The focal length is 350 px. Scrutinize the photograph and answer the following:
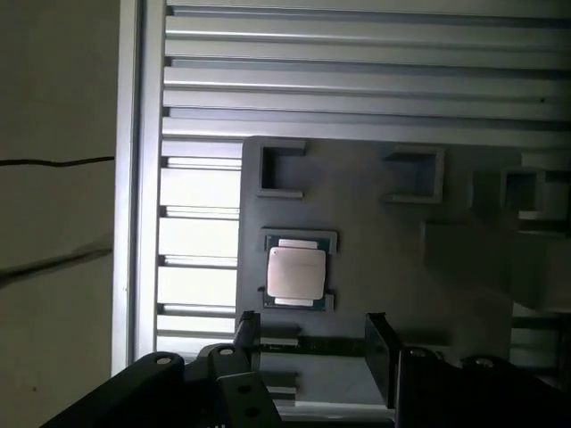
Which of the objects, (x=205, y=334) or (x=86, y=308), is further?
(x=86, y=308)

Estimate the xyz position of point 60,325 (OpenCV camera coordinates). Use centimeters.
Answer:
(-73.2, 34.8, 112.9)

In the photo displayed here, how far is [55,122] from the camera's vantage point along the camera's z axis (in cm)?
111.3

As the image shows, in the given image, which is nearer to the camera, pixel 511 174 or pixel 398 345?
pixel 398 345

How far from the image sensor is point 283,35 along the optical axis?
27.7 centimetres

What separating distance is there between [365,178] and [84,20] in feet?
4.051

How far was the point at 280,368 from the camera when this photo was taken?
0.909ft

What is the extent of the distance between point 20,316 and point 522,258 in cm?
140.5

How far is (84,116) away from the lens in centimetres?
111.1

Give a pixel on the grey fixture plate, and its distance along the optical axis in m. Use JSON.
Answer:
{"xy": [375, 242], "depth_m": 0.274}

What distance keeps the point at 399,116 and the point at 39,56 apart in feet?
4.200

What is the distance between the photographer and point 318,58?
27.7 centimetres

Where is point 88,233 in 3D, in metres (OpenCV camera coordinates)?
(-0.629, 0.047, 1.116)

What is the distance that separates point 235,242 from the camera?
0.927ft

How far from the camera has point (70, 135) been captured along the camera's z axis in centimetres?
111.3

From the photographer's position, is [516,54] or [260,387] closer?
[260,387]

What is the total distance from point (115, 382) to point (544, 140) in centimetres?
32.8

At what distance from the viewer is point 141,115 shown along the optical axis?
0.282 meters
